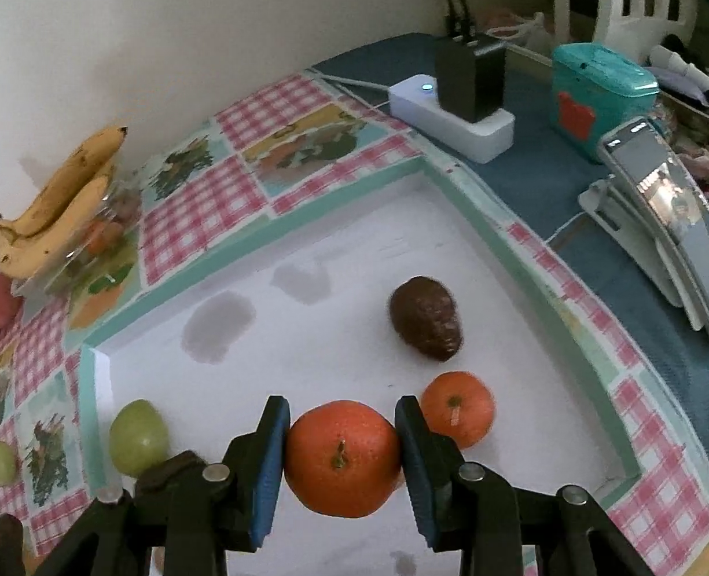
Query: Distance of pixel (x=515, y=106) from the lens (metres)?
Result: 0.300
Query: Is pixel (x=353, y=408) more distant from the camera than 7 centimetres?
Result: yes
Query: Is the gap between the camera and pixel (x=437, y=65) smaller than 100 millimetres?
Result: no
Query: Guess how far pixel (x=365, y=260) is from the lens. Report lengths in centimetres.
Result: 23.2
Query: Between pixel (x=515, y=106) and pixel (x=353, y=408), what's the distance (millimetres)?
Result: 340
